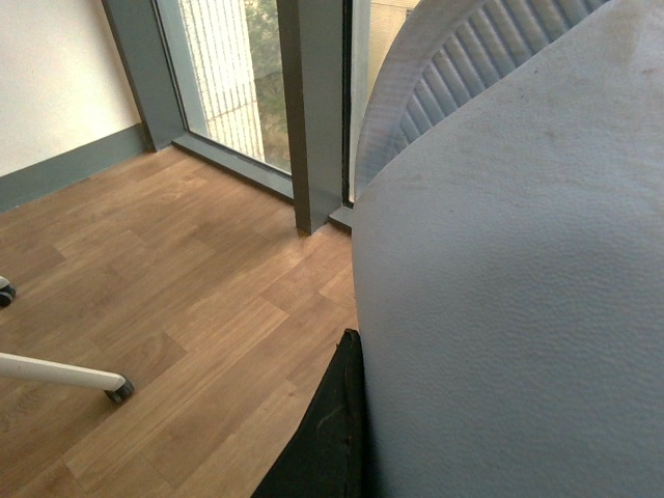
depth at the pale blue slide at pixel x=519, y=270 (cm) = 6.4
distant one of pixel x=33, y=274, pixel x=289, y=467 = pixel x=33, y=274
depth gap pixel x=237, y=256 vs pixel x=405, y=94 (cm) = 103.5
pixel x=287, y=226 z distance from camera (cm) = 122.1
measured depth of pixel x=269, y=294 (cm) = 101.5
